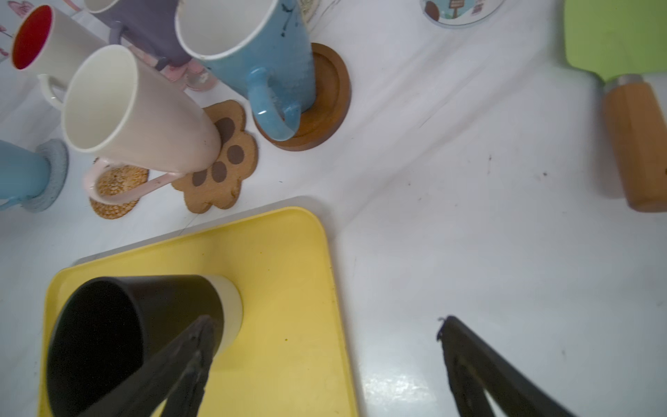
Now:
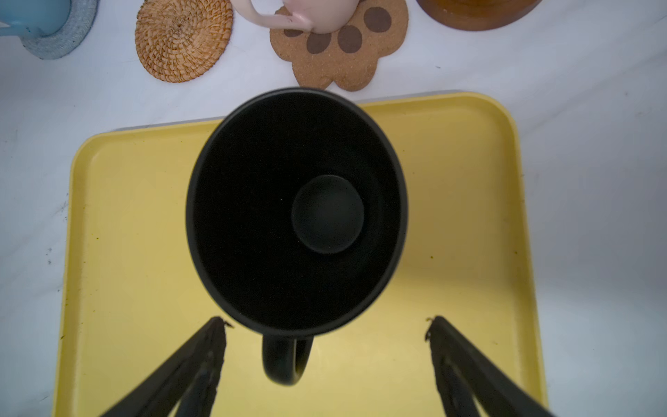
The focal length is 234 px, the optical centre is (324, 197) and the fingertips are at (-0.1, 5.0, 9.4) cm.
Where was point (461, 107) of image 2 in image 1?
[293, 214]
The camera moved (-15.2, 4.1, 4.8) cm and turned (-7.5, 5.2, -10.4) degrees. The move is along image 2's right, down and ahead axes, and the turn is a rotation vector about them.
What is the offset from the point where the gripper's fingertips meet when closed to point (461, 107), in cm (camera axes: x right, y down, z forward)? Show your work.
Match in image 1: (293, 214)
Lens distortion: small
Corrected for the turn = (293, 214) rotated by (7.5, -5.2, 10.4) degrees = (271, 176)
Shift in x = 271 - 461 = -190 px
Pixels from centre = 271 - 324 = -53 px
Depth = (focal length * move right - pixels from centre * move ahead) / shift = (234 * (-15.2) - (-53) * 4.8) / (-190) = (-3556.8 - (-254.4)) / (-190) = -3302.4 / (-190) = 17.4 cm
Right of the camera: about 10.2 cm
Down from the camera: about -6.3 cm
From the fingertips = (right, down, depth) - fingertips = (10.2, -6.3, 17.4) - (-0.1, 5.0, 9.4) = (10.3, -11.3, 8.0) cm
Between the fingers? no
